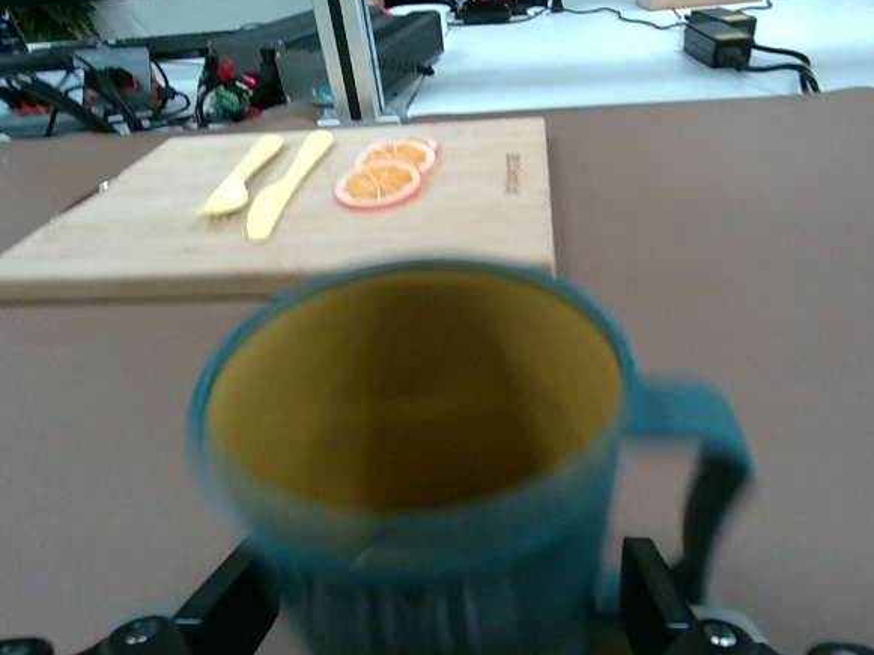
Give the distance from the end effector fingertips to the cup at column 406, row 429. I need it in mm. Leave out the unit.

44

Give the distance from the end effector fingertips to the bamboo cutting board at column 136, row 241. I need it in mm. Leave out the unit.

301

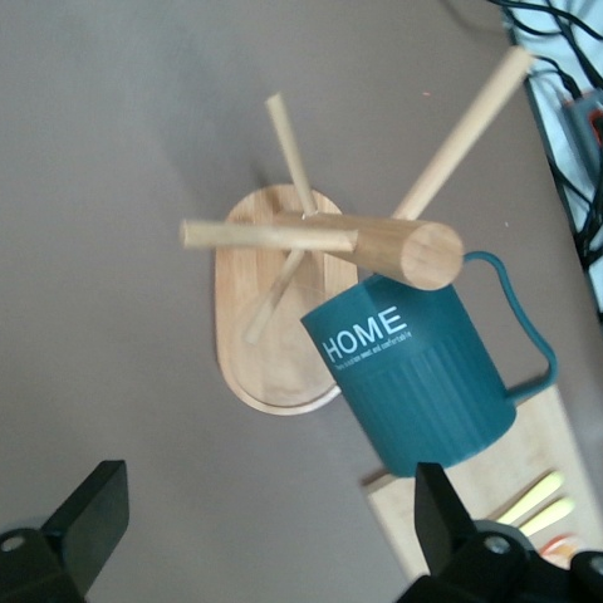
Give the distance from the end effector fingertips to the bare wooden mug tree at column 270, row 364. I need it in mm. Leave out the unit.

302

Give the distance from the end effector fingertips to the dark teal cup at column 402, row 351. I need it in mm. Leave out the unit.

93

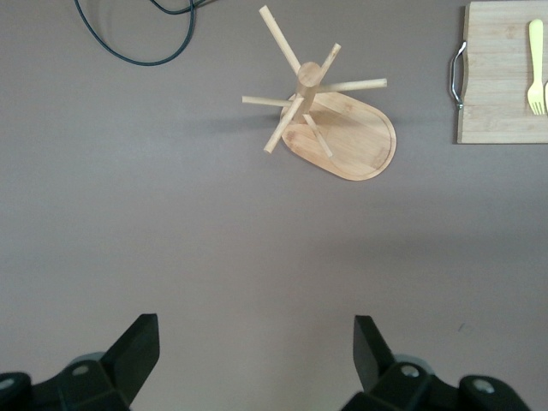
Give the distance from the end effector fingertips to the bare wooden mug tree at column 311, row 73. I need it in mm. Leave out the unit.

256

